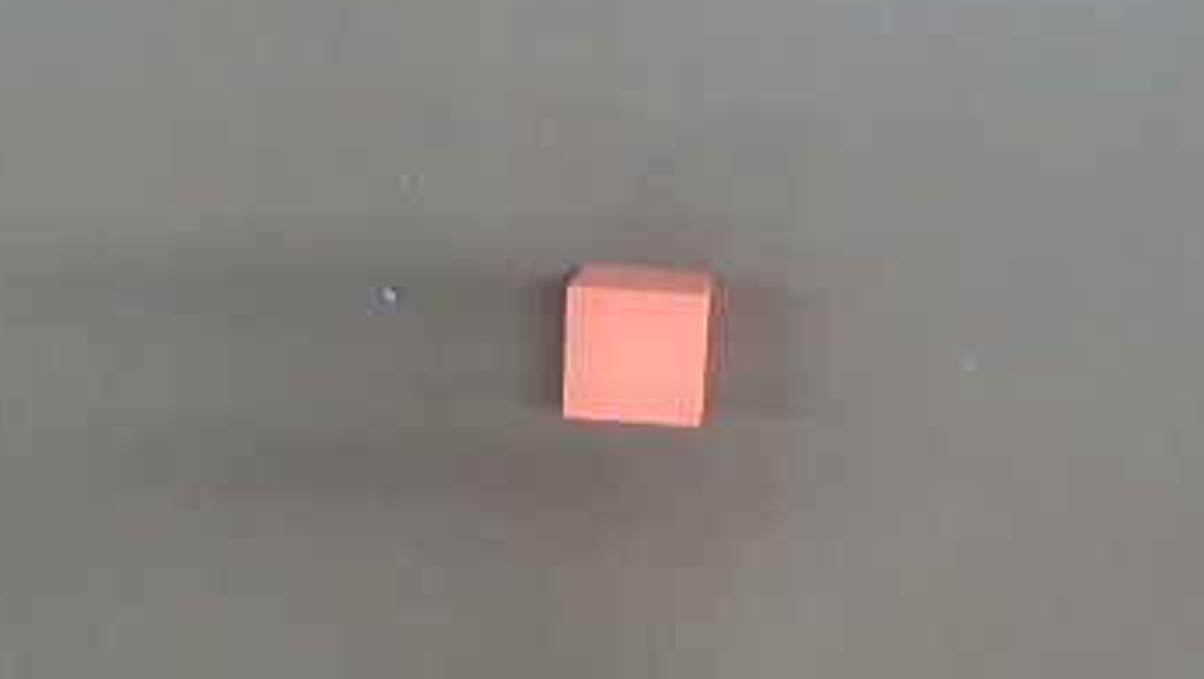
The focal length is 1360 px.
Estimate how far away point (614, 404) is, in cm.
60.4
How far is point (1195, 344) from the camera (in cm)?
65.4
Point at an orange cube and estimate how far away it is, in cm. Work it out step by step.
Pixel: (635, 320)
Endpoints: (569, 340), (705, 349)
Size in the image = √((705 − 569)² + (349 − 340)²) = 136 px
Actual size ≈ 6.0 cm
Depth = focal length × actual size ÷ size in the image = 1360 × 6.0 ÷ 136 = 60.0 cm
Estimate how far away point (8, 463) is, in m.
0.677
